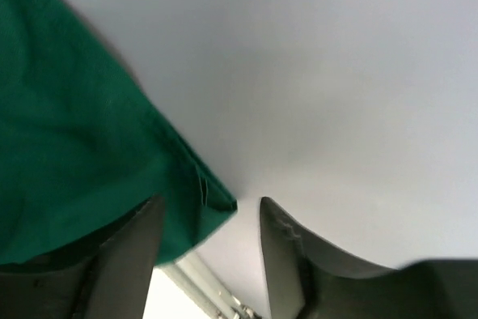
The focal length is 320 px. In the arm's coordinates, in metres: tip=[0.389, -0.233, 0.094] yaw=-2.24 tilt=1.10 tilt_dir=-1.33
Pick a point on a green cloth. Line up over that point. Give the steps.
Green cloth: at (69, 147)
Spot straight below the gripper: (133, 189)
Error right in the picture: about -0.033 m
Error up in the picture: about 0.025 m
Picture right, in the arm's axes = (cos(yaw), sin(yaw)) = (cos(-2.24), sin(-2.24)) = (-0.620, -0.784)
Picture up, in the arm's axes = (-sin(yaw), cos(yaw)) = (0.784, -0.620)
Move = error right * picture right + error up * picture up = -0.033 * (-0.620, -0.784) + 0.025 * (0.784, -0.620) = (0.040, 0.010) m
New position = tip + move = (0.389, -0.233) + (0.040, 0.010) = (0.429, -0.223) m
Length of the move = sqrt(0.040^2 + 0.010^2) = 0.041 m
Lined up before the move (within 0.02 m)? 0.041 >= 0.02, so no
